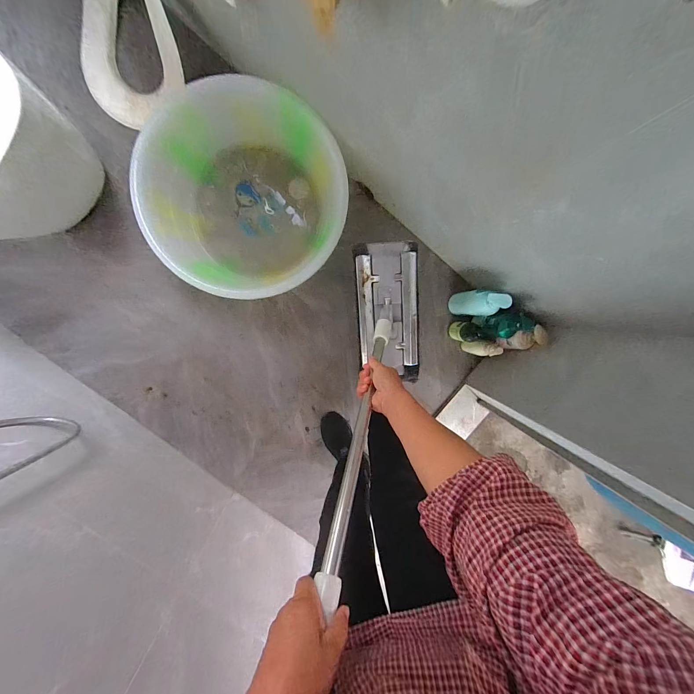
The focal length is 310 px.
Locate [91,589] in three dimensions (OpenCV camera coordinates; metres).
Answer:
(-0.464, 0.439, 0.558)

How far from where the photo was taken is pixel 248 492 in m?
1.051

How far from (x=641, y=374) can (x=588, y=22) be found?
0.533 metres

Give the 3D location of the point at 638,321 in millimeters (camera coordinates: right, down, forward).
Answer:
(517, -45, 547)

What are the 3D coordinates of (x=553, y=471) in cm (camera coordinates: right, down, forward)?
(77.6, 46.7, 115.8)

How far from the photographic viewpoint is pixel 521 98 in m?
0.382

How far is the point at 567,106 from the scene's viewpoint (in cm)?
34.6

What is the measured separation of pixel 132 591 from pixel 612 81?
102.2cm

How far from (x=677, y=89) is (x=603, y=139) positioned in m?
0.078

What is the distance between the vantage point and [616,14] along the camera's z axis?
0.842 feet

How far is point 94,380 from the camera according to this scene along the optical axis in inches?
38.32

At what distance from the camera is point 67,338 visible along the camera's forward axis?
94.7 cm

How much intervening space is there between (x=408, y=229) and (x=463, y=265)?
0.688ft

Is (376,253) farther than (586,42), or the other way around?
(376,253)

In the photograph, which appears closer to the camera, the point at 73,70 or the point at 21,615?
the point at 21,615

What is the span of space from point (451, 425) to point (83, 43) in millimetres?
1521

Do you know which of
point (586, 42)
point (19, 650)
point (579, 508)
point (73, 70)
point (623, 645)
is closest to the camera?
point (623, 645)

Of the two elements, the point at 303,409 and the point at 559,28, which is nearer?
the point at 559,28

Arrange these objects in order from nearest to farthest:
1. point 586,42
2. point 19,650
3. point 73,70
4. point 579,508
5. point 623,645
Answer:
1. point 623,645
2. point 586,42
3. point 19,650
4. point 73,70
5. point 579,508

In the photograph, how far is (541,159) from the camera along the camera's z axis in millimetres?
435

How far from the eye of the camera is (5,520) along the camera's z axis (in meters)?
0.548

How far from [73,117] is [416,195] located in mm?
973

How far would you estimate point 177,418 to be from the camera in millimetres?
1015
